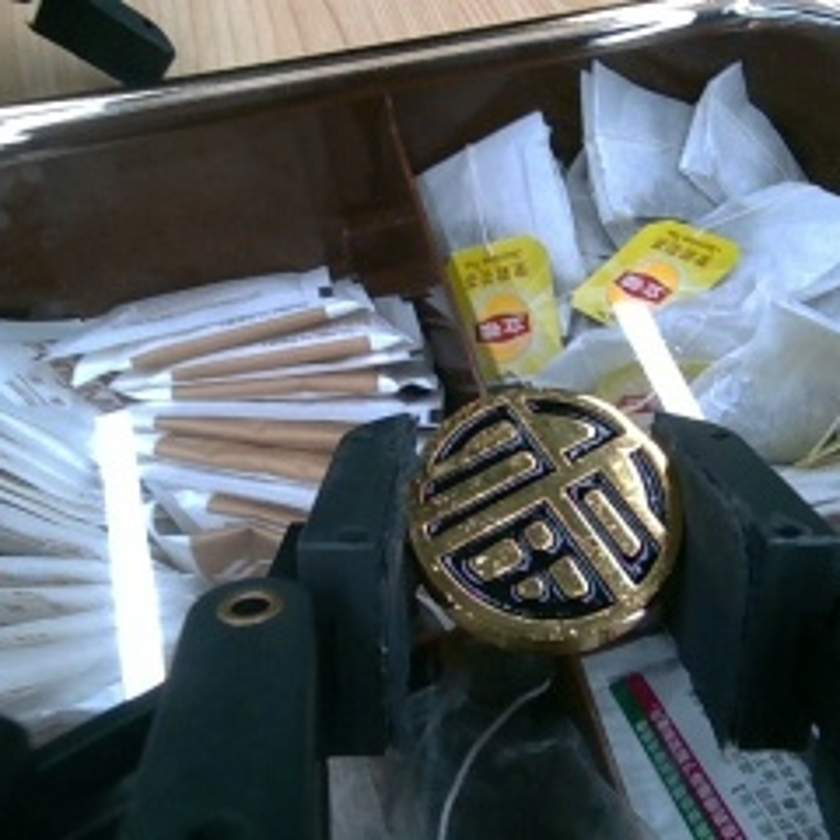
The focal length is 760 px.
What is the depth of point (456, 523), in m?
0.09
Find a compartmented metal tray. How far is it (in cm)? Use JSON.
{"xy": [40, 211], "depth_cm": 17.1}
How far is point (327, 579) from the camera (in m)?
0.07
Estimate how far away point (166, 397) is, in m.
0.16
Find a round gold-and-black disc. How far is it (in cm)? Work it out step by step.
Position in the image: (544, 526)
Edges: (415, 506), (676, 535)
Span in pixels = √((676 - 415)² + (535 - 506)²) = 263 px
Actual span ≈ 3.1 cm
Distance from the camera = focal length × actual span / span in pixels = 760 × 3.1 / 263 = 9.0 cm
